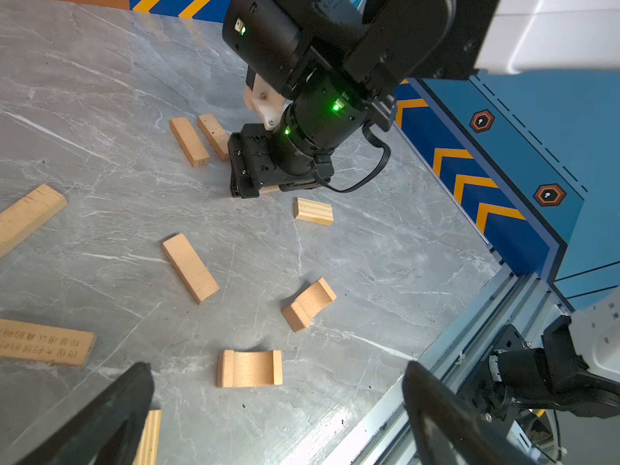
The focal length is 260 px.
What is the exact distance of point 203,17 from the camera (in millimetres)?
512

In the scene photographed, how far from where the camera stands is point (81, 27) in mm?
362

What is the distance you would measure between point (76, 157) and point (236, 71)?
0.33 meters

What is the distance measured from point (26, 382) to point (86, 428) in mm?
224

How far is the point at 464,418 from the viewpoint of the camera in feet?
0.24

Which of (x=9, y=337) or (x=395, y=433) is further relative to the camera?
(x=395, y=433)

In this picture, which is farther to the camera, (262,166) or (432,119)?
(432,119)

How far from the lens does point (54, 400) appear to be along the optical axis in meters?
0.19

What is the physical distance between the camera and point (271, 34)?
6.97 inches

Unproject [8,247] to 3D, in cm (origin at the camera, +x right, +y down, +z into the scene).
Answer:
(-27.8, 1.3, 20.7)

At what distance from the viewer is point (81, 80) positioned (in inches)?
12.66

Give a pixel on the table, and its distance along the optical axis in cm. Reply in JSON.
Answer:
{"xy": [35, 101], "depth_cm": 28.0}

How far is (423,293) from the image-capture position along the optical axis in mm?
451

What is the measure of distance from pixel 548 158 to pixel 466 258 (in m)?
0.25

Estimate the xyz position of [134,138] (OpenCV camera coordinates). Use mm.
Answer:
(-237, -119, 323)

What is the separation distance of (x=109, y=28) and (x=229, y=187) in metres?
0.34

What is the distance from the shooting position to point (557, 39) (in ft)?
0.47

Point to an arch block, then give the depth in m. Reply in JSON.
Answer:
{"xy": [249, 368], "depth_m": 0.263}

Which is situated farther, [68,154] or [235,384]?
[68,154]
